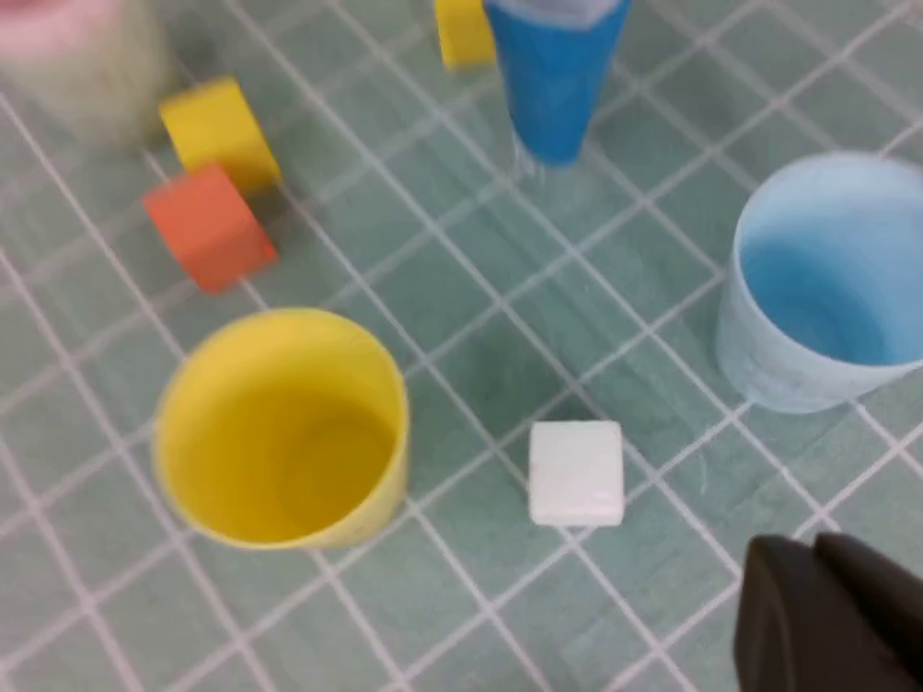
From where this photo was taken, how far away is the light blue cup? (Unit: inches)
Answer:
14.0 inches
Can you estimate how wide the white cube actually is? (Unit: inches)
Answer:
1.3 inches
Looking at this photo, what's the depth of the white cube? (Unit: inches)
Answer:
12.6 inches
